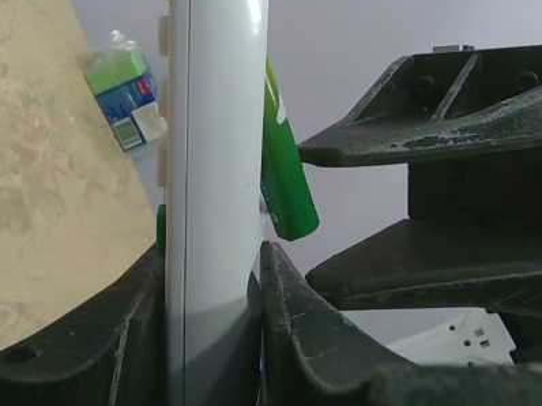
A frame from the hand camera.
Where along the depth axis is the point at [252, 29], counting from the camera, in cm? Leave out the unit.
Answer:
9.2
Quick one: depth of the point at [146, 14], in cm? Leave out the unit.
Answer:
79.1
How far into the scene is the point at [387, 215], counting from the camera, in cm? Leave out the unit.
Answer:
79.9
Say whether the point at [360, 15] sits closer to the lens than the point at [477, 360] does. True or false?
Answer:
False.
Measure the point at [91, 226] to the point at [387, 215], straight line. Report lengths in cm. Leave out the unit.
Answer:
43.4
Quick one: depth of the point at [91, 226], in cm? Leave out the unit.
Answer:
56.1
